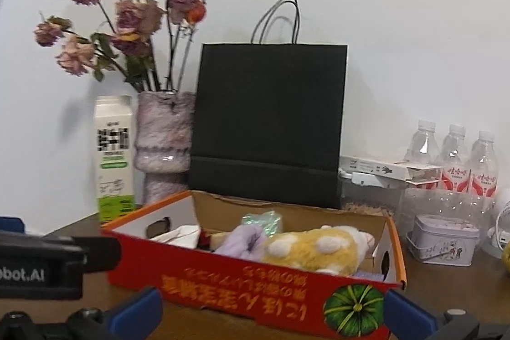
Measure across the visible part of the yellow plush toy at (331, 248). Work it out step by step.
True size ≈ 10.9 cm
Edge pixels: (267, 239), (367, 254)
Apparent size = √((367 − 267)² + (254 − 239)²) = 101 px
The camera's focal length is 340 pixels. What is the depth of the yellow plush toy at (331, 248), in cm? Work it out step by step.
Distance from the camera = focal length × true size / apparent size = 340 × 10.9 / 101 = 36.7 cm
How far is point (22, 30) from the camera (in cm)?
72.1
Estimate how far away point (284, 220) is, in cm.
53.1
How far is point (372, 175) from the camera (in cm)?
51.4
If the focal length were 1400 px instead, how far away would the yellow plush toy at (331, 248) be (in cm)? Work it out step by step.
Distance from the camera = focal length × true size / apparent size = 1400 × 10.9 / 101 = 151.1 cm
